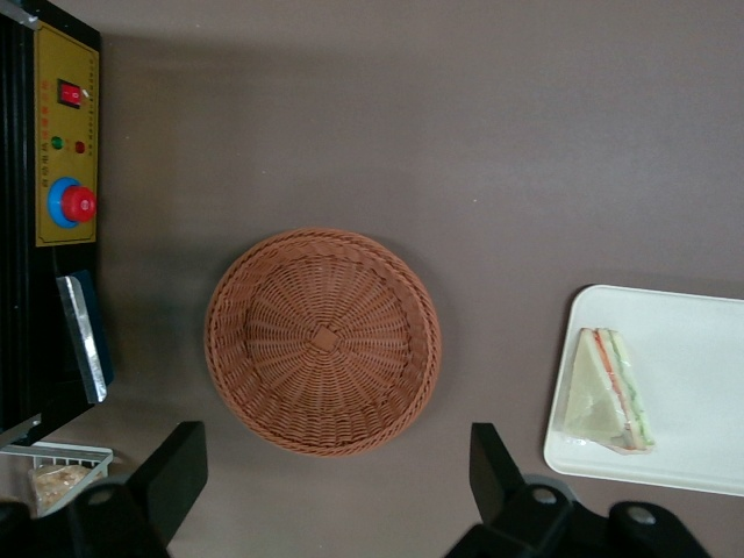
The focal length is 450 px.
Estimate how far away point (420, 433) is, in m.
0.62
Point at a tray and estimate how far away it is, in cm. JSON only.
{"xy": [682, 337], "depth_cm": 57.1}
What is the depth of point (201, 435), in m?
0.14
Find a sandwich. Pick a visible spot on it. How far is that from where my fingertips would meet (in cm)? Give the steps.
Where the fingertips would meet: at (341, 429), depth ≈ 16.3 cm
Sandwich: at (606, 413), depth ≈ 53.9 cm
Forward = object depth − fingertip depth = 53.9 − 16.3 = 37.6 cm
Right of the fingertips ≈ 29.0 cm
Down from the fingertips ≈ 10.2 cm
Total distance = √(forward² + right² + down²) = √(37.6² + 29.0² + 10.2²) = 48.6 cm
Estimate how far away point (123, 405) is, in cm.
64.7
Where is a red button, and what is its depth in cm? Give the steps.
Location: (78, 200)
Opposite edges: (79, 186), (79, 221)
Apparent size = 221 − 186 = 35 px
Actual size ≈ 4.0 cm
Depth = focal length × actual size / apparent size = 450 × 4.0 / 35 = 51.4 cm
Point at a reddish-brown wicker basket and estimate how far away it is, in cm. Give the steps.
Location: (323, 345)
Opposite edges: (205, 341), (440, 341)
Apparent size = 440 − 205 = 235 px
Actual size ≈ 29.1 cm
Depth = focal length × actual size / apparent size = 450 × 29.1 / 235 = 55.7 cm
